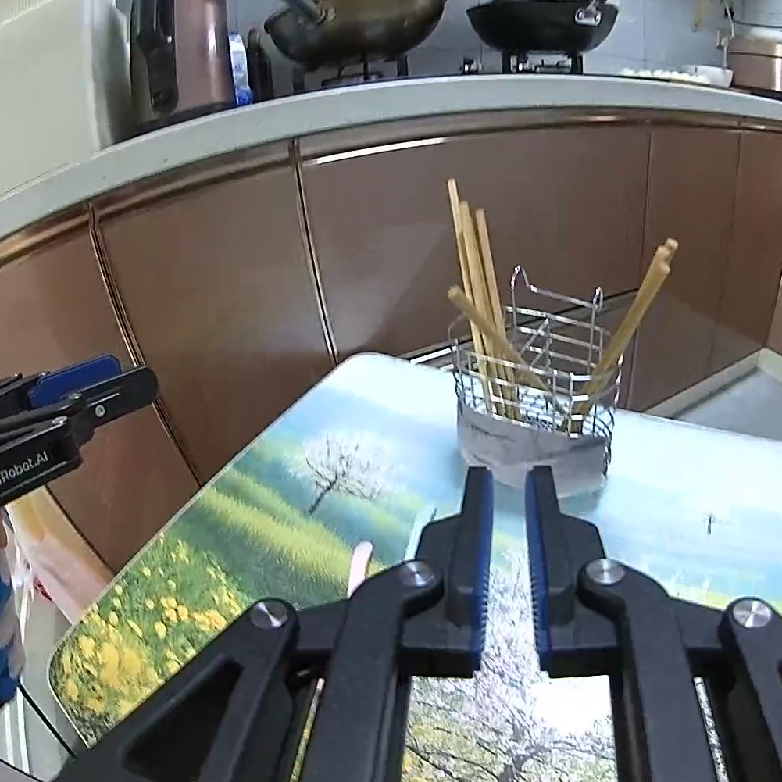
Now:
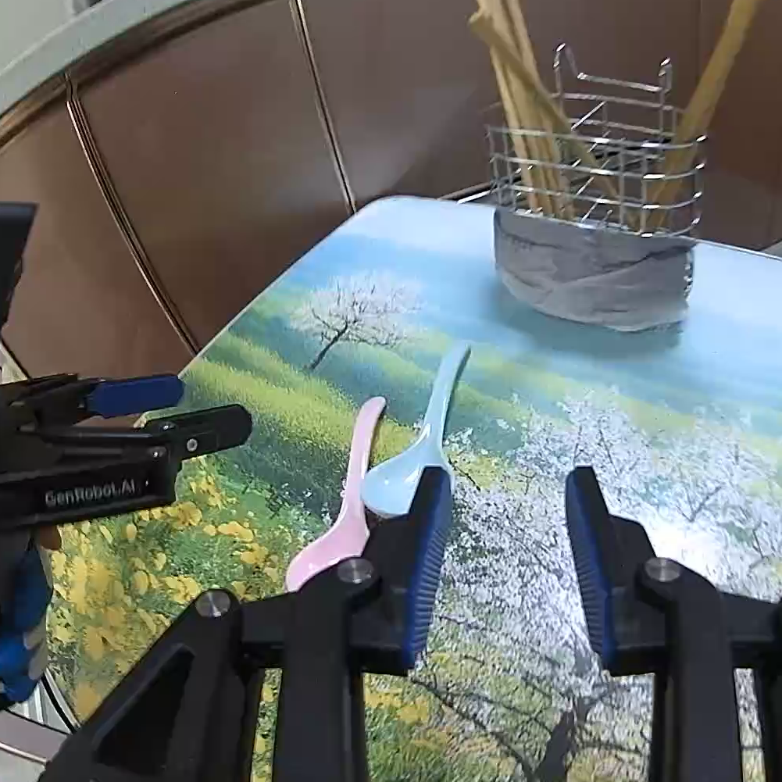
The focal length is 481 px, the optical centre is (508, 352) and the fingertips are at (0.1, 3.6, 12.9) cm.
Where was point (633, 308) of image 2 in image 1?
[562, 483]
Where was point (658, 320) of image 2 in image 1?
[582, 490]
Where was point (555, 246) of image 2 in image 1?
[503, 437]
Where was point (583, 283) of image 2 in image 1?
[523, 466]
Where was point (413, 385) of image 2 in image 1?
[394, 534]
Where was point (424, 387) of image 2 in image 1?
[402, 536]
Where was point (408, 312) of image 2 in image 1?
[387, 471]
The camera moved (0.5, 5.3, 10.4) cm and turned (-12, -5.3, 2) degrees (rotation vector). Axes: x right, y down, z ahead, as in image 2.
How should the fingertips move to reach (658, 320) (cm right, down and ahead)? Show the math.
Match in image 1: (582, 490)
Lens distortion: too large to triangulate
Depth ≈ 31.0 cm
Right of the camera ≈ 10.0 cm
Down from the camera ≈ -2.1 cm
Offset = (right, down, depth) − fingertips = (10.0, -2.1, 31.0) − (0.1, 3.6, 12.9) = (9.9, -5.7, 18.1) cm
Would closing now pinch that exact spot? no
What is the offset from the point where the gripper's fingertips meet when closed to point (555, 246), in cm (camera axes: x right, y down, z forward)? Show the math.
Match in image 1: (503, 437)
Lens distortion: small
With the camera's turn undone = (503, 437) rotated by (12, 5.3, -2) degrees = (549, 335)
Parallax in y = 335 − 246 = 89 px
Pixels from centre = 335 − 352 = -17 px
Depth = (focal length × move down − pixels from centre × move ahead) / parallax = (481 × 5.3 − (-17) × 10.4) / 89 = (2549.3 − (-176.8)) / 89 = 2726.1 / 89 = 30.6 cm
Right of the camera = (x − centre x) × depth / focal length = (555 − 508) × 30.6 / 481 = 3.0 cm
Down from the camera = (y − centre y) × depth / focal length = (246 − 352) × 30.6 / 481 = -6.7 cm
Offset = (right, down, depth) − fingertips = (3.0, -6.7, 30.6) − (0.1, 3.6, 12.9) = (2.9, -10.3, 17.7) cm
Would closing now pinch that exact spot? no
